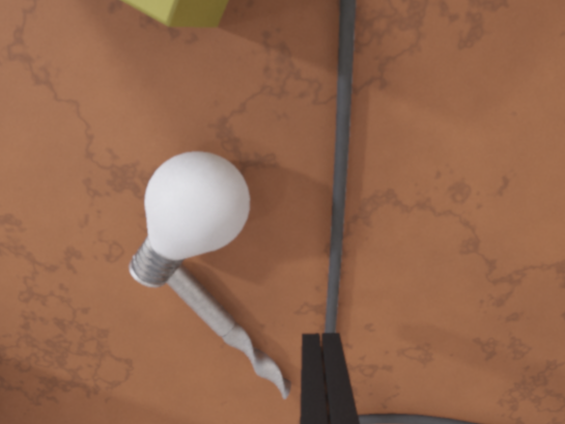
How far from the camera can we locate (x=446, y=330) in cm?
18.7

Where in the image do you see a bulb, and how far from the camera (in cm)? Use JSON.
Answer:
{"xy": [189, 214], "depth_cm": 12.0}

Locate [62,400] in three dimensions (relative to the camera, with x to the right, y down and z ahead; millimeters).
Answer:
(-122, 104, 214)

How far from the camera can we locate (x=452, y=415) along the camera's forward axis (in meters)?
0.215

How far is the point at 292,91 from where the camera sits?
0.137 meters

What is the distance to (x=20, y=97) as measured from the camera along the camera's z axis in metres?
0.140

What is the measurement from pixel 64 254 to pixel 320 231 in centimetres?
11.5

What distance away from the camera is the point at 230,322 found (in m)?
0.177

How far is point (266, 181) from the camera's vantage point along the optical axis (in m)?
0.153

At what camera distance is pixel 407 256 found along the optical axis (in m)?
0.168

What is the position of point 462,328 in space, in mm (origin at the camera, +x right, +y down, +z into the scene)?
(90, 58, 186)

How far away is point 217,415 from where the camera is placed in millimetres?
218

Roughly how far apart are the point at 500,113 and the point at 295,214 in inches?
3.49

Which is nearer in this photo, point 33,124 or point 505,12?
point 505,12

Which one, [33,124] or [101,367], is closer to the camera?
[33,124]

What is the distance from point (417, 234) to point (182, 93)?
0.371 feet
